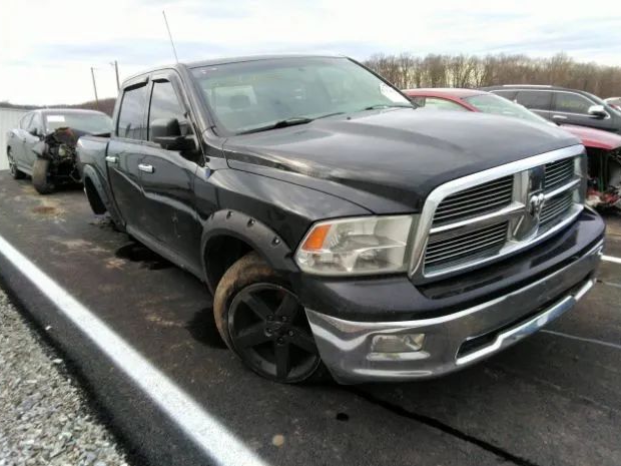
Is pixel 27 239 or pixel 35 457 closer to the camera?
pixel 35 457

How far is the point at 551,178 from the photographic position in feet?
8.52

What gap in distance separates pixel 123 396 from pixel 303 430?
1.05 m

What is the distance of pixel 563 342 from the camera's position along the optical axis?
10.3 ft

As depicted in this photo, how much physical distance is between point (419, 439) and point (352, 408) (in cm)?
39

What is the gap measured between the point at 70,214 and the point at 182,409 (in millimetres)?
5982

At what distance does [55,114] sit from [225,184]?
924 cm

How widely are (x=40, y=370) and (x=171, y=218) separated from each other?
1245mm

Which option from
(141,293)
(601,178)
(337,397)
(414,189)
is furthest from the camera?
(601,178)

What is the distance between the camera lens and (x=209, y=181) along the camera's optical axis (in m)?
2.90

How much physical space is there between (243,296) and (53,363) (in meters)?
1.39

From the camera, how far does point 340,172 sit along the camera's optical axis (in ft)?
7.39

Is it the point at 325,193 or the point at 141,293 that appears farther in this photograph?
the point at 141,293

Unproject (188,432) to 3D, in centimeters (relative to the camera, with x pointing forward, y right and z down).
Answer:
(243, -60, 98)

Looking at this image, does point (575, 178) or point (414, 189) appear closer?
point (414, 189)

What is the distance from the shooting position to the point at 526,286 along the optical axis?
2268 mm

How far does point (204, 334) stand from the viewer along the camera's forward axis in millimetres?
3455

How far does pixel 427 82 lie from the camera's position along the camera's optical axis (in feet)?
145

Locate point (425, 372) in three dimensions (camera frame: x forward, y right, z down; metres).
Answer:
(2.11, 0.49, 0.59)

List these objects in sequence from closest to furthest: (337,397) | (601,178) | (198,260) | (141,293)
1. (337,397)
2. (198,260)
3. (141,293)
4. (601,178)

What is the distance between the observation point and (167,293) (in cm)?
422

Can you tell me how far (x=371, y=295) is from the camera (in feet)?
6.75

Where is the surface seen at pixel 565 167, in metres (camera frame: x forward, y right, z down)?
(2.76, 1.42, -0.36)
